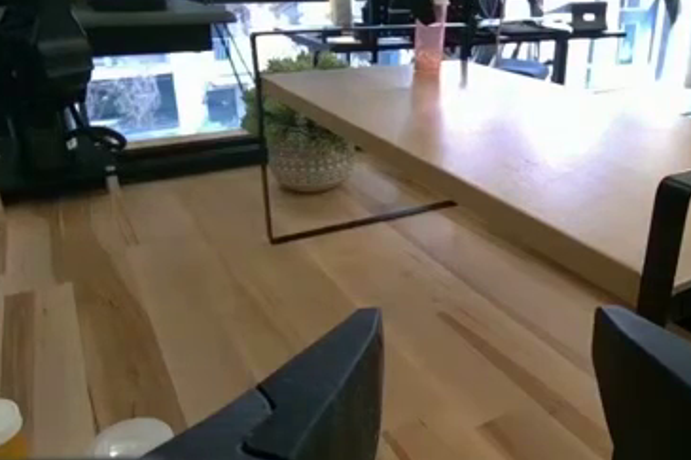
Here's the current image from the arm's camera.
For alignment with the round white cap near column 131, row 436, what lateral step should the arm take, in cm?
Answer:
left by 13.4
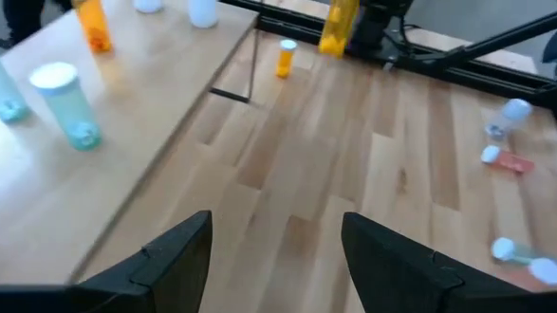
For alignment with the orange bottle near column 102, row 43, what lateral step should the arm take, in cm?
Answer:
left by 16.5
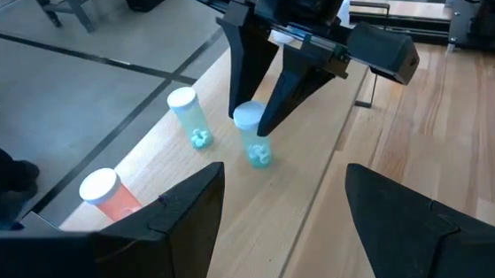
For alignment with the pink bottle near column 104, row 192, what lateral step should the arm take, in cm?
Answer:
left by 11.9
